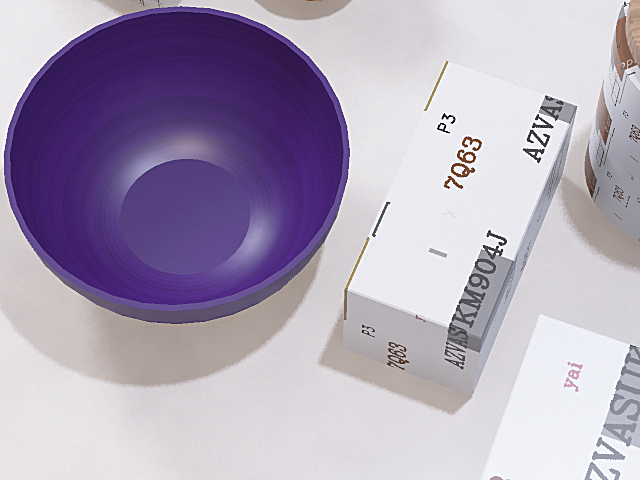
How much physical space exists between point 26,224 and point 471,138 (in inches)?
8.33

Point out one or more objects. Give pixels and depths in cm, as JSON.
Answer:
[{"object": "bowl", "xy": [177, 163], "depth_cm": 104.5}]

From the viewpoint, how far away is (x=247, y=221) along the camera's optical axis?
3.381 feet

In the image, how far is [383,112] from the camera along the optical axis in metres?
1.063

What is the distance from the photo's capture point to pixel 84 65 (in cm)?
101.5

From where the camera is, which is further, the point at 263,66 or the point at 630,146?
the point at 263,66

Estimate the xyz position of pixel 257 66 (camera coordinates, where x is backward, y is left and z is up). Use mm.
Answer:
(-1025, 31, 86)

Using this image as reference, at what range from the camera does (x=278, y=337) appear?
1.007 meters

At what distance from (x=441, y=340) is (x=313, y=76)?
14.5 centimetres

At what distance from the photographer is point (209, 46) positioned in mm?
1026

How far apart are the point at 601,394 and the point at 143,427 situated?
0.256 meters

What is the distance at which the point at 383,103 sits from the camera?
106.5 cm

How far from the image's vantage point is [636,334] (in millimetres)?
1008

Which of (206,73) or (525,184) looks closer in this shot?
(525,184)

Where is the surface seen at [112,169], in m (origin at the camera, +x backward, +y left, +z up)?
(-1.040, 0.104, 0.035)

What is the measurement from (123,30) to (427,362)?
0.219 meters

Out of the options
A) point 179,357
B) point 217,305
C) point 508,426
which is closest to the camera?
point 508,426

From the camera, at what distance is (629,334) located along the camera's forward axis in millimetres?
1008
